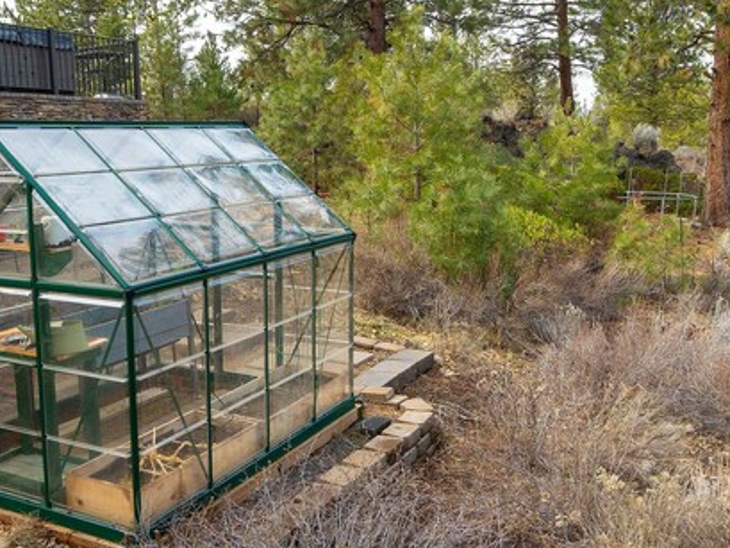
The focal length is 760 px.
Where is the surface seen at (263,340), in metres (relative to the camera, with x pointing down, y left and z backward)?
(0.43, 0.66, -4.93)

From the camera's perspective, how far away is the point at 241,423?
479 cm

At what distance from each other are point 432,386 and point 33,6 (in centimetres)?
2470

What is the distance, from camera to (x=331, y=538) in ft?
12.3

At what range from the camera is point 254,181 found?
5.61m

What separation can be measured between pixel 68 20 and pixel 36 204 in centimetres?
2486

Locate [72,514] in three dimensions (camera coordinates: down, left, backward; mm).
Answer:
(1321, 1603, -4071)

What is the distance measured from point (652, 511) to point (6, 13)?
28.3 meters

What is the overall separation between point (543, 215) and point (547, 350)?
15.2 ft

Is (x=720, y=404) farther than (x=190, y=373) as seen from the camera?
Yes

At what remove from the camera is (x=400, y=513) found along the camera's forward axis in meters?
4.10

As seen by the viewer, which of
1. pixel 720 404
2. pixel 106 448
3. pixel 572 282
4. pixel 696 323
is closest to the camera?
pixel 106 448

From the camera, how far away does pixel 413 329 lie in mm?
9104

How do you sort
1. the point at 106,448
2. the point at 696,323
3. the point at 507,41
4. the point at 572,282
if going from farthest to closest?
the point at 507,41 > the point at 572,282 > the point at 696,323 > the point at 106,448

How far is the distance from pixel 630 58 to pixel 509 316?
20.2 feet

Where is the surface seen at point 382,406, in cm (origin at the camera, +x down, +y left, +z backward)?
(112, -14, -653)

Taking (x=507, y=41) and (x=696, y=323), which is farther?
(x=507, y=41)

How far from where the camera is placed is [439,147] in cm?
953

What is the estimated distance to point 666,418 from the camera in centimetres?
632

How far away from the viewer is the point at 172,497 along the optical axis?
4.14 m

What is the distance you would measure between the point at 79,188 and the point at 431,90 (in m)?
5.95

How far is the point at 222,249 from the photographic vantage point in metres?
4.64

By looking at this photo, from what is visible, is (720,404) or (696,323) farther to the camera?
(696,323)
